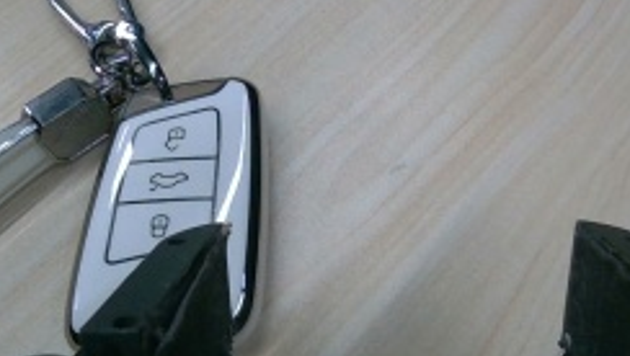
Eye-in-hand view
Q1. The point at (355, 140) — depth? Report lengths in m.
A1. 0.149m

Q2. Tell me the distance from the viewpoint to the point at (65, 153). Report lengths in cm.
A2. 14.5cm

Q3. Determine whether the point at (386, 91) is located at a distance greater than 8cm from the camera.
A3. yes

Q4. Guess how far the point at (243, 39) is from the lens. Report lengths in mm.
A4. 164mm

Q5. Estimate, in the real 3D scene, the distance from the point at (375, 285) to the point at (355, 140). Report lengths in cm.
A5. 4.0cm

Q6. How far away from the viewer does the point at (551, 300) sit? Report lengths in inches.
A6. 5.0in

